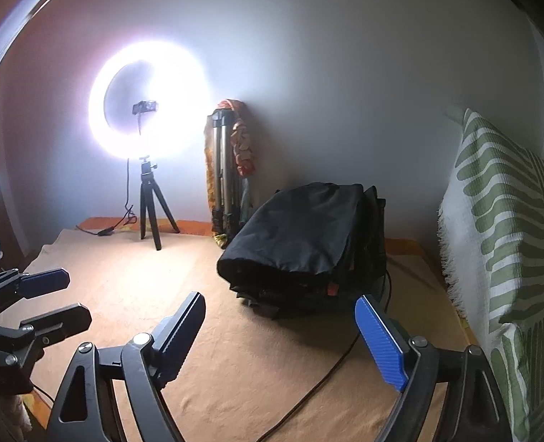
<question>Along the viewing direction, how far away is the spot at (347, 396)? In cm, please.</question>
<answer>19.8 centimetres.</answer>
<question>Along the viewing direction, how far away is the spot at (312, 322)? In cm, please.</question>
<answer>31.7 centimetres.</answer>
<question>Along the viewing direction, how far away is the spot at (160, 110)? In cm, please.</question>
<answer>45.5 centimetres.</answer>
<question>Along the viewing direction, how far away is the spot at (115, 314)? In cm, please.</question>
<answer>31.6 centimetres.</answer>
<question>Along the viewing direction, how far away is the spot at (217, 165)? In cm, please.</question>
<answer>49.6 centimetres.</answer>
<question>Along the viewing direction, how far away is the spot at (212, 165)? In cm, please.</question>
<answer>51.8 centimetres.</answer>
